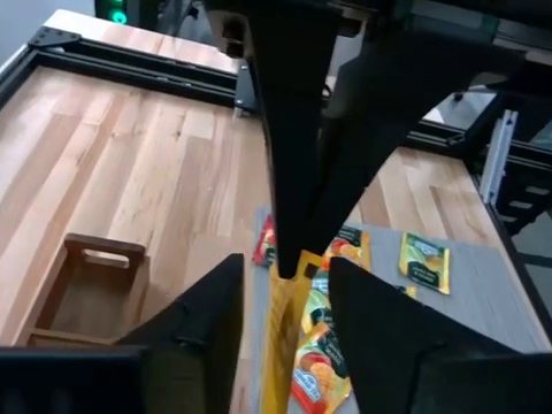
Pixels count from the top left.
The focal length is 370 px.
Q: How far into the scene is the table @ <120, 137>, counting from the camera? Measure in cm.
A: ~49.9 cm
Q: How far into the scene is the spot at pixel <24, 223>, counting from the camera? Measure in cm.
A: ~38.0 cm
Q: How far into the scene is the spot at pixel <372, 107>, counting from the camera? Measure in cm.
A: ~10.0 cm
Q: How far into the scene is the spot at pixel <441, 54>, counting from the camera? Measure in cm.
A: ~9.0 cm
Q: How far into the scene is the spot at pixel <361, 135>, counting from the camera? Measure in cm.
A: ~10.3 cm
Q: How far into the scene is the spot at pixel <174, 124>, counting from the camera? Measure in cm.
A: ~54.5 cm
